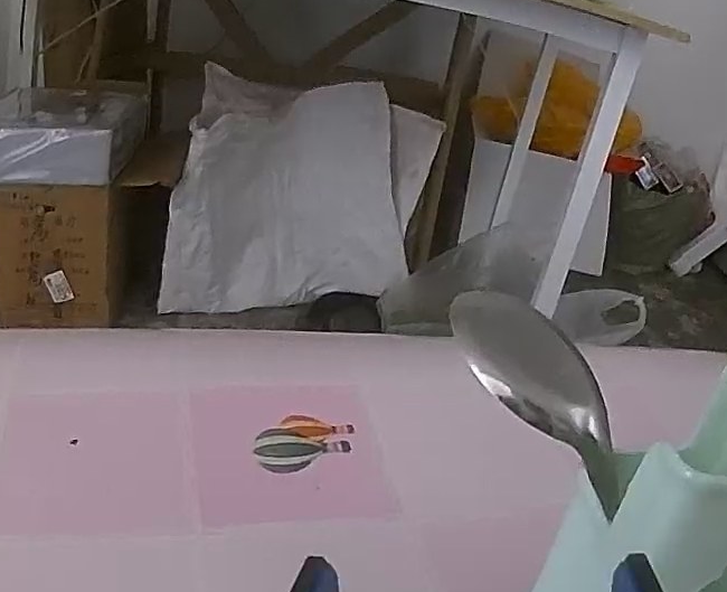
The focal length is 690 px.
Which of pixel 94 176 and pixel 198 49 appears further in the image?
pixel 198 49

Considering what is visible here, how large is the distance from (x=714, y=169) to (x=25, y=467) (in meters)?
2.272

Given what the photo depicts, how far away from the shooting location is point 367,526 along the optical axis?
0.296 metres

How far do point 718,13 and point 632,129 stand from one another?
0.524 metres

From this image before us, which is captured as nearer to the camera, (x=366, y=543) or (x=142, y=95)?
(x=366, y=543)

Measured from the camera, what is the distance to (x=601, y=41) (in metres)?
0.767

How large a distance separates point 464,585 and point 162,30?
1910 millimetres

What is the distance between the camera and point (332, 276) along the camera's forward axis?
1.436 meters

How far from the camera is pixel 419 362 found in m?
0.424

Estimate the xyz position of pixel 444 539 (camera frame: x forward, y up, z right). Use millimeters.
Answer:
(295, -109, 35)

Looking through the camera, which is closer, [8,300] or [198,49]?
[8,300]

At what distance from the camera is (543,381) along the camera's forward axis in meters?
0.197

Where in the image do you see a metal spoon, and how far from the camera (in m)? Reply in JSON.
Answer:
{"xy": [537, 375], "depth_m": 0.199}

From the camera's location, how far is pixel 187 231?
124.9 cm

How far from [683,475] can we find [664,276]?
199.2 cm

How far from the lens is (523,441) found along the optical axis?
0.370 meters

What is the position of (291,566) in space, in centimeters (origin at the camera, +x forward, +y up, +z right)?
(26.9, -11.0, -3.2)

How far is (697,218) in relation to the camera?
6.237ft
